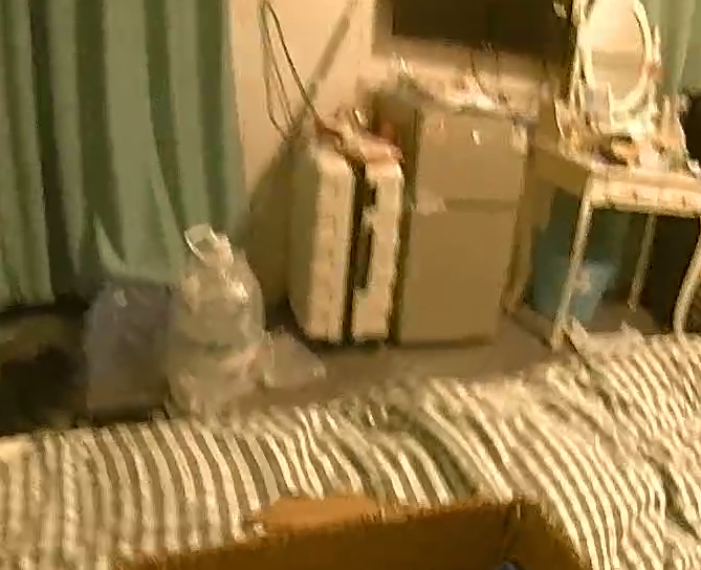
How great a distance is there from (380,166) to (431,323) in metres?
0.59

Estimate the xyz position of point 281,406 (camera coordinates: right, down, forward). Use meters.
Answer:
(-0.195, 0.343, 1.804)

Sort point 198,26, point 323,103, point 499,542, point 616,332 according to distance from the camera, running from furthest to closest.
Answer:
point 616,332, point 323,103, point 198,26, point 499,542

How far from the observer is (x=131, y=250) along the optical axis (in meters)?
2.05

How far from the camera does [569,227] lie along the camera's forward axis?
231.6 centimetres

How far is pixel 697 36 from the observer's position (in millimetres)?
2427

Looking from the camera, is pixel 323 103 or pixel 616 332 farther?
pixel 616 332

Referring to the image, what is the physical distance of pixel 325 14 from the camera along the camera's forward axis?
2089mm

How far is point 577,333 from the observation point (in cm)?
237.4

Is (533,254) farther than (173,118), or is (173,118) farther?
(533,254)

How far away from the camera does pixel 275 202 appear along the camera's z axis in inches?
90.24

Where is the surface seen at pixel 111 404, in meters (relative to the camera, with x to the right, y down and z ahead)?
(-0.672, 0.334, 1.711)

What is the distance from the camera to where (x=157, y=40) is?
192.8 centimetres

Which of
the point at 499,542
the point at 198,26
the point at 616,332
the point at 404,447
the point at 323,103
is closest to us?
the point at 499,542

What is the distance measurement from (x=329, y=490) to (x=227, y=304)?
115.9cm

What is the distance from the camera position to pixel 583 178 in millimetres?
2117

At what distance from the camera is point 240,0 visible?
6.545 ft

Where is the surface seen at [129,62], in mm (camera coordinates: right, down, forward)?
(-677, -738, 1915)

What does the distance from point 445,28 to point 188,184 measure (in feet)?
3.50

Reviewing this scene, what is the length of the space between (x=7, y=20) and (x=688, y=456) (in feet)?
7.06

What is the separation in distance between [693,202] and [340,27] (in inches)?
57.55

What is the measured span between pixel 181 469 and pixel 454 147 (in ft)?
5.31

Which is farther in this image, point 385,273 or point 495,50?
point 495,50
